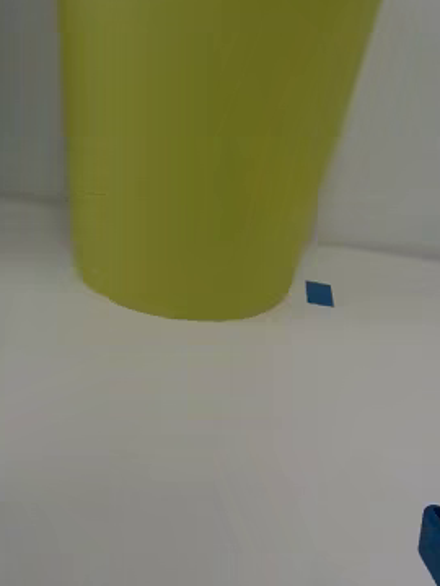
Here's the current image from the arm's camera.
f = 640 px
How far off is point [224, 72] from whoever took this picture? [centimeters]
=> About 32.9 centimeters.
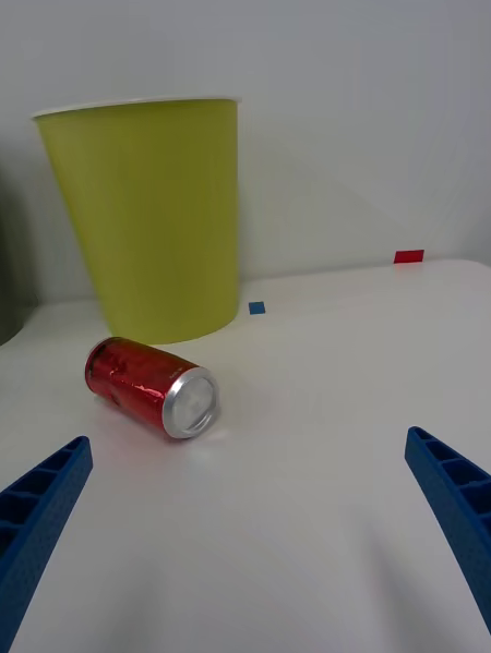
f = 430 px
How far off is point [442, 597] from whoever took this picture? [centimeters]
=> About 19.3 centimeters.
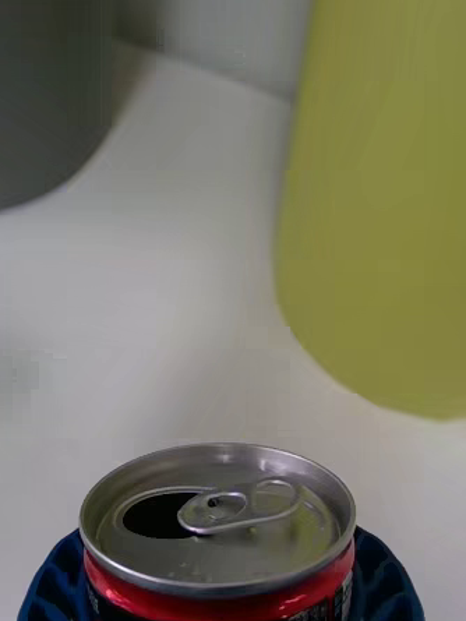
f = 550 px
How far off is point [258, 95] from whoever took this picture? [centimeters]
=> About 34.6 centimeters.
